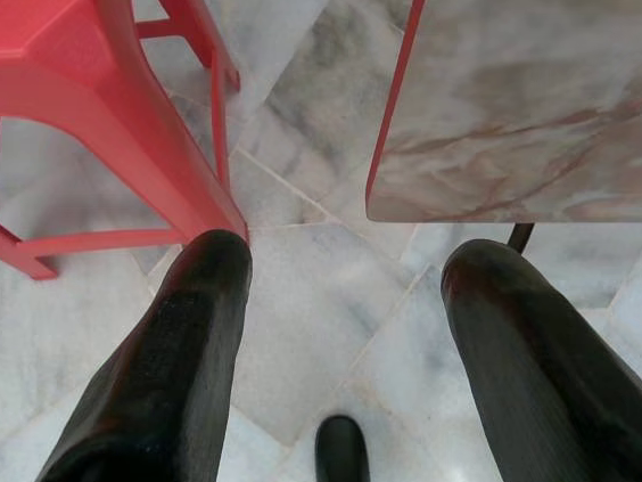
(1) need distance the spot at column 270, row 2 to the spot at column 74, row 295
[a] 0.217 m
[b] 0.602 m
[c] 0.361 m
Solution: [b] 0.602 m
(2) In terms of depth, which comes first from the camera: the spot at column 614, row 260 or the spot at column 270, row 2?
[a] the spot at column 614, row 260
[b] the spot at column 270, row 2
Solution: [a] the spot at column 614, row 260
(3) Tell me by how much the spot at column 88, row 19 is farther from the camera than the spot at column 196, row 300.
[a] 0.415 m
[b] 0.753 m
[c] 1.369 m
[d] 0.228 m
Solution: [d] 0.228 m
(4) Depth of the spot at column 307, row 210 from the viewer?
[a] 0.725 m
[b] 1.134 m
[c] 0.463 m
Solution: [a] 0.725 m
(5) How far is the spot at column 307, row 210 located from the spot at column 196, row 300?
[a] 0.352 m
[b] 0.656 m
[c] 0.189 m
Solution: [b] 0.656 m
